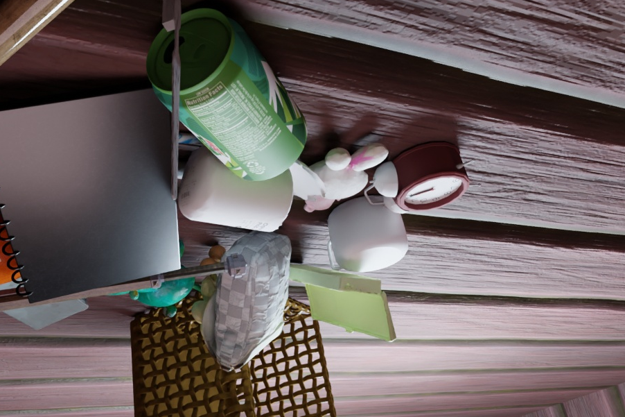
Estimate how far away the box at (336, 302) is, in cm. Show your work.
Edges: (291, 264), (395, 338)
Actual size ≈ 17.2 cm
Apparent size = sqrt((395 - 291)^2 + (338 - 264)^2) = 128 px
Focal length ≈ 640 px
Depth = focal length * actual size / apparent size = 640 * 17.2 / 128 = 86.0 cm
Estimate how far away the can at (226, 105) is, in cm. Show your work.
Edges: (163, 30), (276, 176)
Actual size ≈ 15.2 cm
Apparent size = sqrt((276 - 163)^2 + (176 - 30)^2) = 185 px
Depth = focal length * actual size / apparent size = 640 * 15.2 / 185 = 52.6 cm
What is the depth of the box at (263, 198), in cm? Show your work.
Edges: (184, 172), (322, 193)
Actual size ≈ 14.2 cm
Apparent size = sqrt((322 - 184)^2 + (193 - 172)^2) = 140 px
Depth = focal length * actual size / apparent size = 640 * 14.2 / 140 = 64.9 cm
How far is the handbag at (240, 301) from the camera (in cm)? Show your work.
Edges: (258, 232), (234, 369)
Actual size ≈ 18.2 cm
Apparent size = sqrt((258 - 234)^2 + (369 - 232)^2) = 139 px
Depth = focal length * actual size / apparent size = 640 * 18.2 / 139 = 83.8 cm
